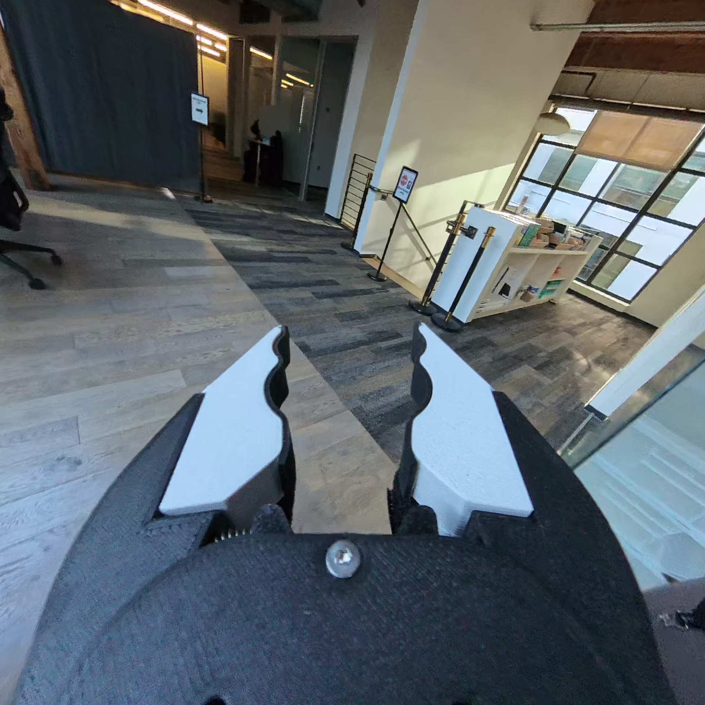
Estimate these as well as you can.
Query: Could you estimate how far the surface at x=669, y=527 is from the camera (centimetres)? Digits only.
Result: 81.8
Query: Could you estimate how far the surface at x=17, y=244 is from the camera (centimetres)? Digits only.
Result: 192.8
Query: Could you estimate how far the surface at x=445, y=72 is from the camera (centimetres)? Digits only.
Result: 319.8
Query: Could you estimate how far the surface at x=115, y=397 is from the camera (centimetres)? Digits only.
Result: 141.1
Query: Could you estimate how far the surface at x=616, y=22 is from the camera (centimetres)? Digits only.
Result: 373.7
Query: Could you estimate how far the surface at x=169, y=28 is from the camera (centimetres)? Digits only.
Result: 327.8
